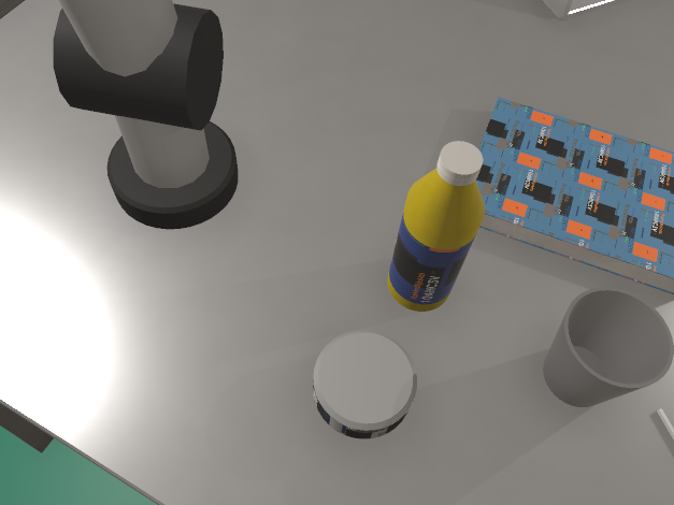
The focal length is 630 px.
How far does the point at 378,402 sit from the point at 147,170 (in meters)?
0.294

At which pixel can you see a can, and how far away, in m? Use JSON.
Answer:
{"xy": [363, 384], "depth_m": 0.509}

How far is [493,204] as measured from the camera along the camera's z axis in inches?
24.38

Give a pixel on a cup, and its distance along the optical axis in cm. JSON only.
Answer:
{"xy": [607, 347], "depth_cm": 54.9}

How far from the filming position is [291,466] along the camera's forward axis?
50.7 cm

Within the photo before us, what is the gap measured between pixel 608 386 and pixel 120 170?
0.467 m

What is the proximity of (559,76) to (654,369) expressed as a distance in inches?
15.73

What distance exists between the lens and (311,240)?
0.617 meters

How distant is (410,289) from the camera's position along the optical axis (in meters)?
0.554

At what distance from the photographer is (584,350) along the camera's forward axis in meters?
0.566

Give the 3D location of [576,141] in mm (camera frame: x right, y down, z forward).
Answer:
(254, -118, 667)

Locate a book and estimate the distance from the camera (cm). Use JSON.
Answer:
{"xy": [594, 197], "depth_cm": 63.0}

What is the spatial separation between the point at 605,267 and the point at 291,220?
1.016 ft

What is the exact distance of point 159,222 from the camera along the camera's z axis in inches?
23.70

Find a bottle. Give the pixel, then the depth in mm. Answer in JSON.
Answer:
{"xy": [438, 229], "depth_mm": 469}

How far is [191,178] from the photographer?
1.963 ft

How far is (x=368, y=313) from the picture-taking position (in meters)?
0.580

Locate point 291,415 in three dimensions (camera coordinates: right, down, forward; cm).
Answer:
(-3.8, 13.6, 52.8)
